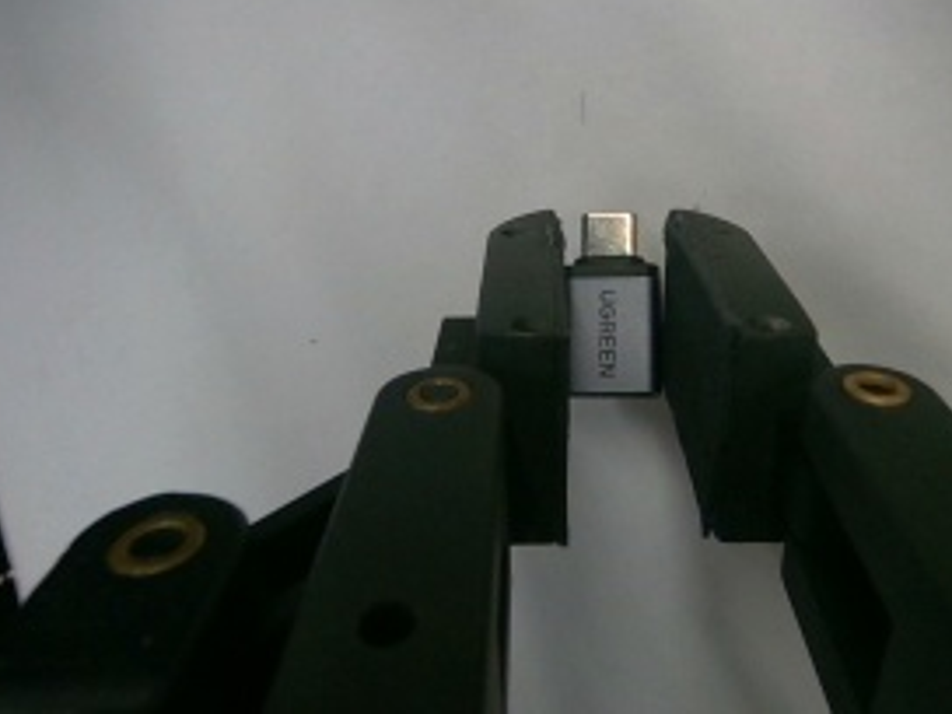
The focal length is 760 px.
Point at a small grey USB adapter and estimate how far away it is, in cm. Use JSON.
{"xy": [614, 281], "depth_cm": 9.6}
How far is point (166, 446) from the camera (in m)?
0.134
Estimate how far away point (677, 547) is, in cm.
10.9
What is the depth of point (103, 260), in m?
0.148
